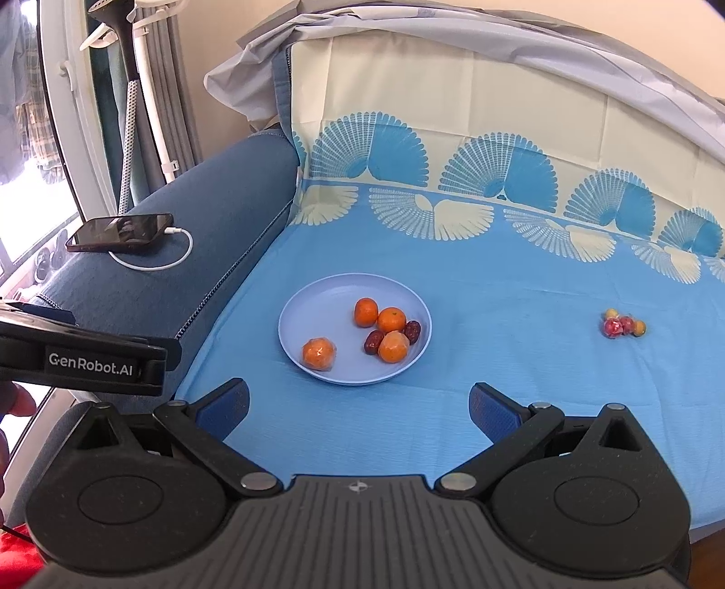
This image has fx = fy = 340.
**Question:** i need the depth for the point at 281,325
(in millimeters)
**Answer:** Roughly 430 millimetres.

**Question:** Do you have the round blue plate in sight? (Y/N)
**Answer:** Y.

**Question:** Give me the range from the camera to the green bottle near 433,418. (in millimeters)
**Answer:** Not visible.

